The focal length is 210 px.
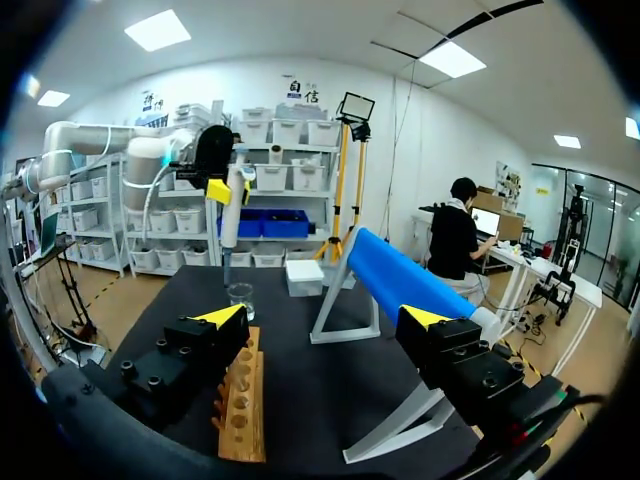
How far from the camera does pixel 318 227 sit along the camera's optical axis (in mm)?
2487

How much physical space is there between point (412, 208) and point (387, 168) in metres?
0.67

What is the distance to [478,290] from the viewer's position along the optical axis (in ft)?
4.34

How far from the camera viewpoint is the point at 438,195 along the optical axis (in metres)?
2.75

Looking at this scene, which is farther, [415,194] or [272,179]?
[415,194]

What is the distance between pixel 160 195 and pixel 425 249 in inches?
131.48

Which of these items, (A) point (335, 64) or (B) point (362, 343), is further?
(A) point (335, 64)

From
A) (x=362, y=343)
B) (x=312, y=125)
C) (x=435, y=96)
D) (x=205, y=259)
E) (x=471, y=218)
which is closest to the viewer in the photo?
(x=362, y=343)

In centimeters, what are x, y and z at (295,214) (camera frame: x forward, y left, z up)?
(228.1, 31.2, 20.8)

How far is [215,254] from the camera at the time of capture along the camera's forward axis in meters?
1.84

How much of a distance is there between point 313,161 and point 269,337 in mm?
1491

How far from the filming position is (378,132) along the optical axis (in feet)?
7.67

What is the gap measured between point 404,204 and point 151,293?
3.19 metres

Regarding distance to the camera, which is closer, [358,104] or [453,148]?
[358,104]

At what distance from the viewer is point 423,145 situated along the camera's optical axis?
2.50m

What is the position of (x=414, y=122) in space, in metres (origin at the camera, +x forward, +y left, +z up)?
(2.394, -1.225, 1.507)

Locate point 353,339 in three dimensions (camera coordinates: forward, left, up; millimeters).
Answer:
(440, -67, -244)

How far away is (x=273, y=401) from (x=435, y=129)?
3.30 metres

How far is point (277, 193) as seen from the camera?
1.79m

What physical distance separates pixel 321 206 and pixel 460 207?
1557mm

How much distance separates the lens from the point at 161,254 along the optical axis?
5.660 feet

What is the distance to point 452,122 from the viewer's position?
248.5 cm

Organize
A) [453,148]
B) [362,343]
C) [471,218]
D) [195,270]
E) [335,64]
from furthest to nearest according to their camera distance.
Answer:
[453,148]
[335,64]
[471,218]
[195,270]
[362,343]
